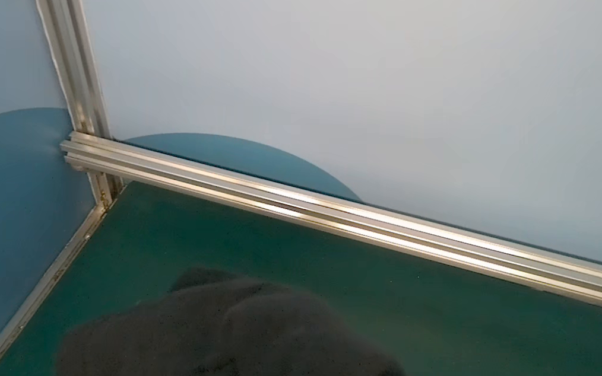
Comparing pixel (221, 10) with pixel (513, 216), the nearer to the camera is pixel (221, 10).
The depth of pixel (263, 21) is 38.1 cm.
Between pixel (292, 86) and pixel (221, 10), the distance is 10.5 cm.
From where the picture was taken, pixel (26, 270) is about 44.9 cm away.
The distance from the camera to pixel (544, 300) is 53.1 cm.
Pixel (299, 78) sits 42.0 cm from the camera.
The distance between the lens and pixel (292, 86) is 42.8 cm.
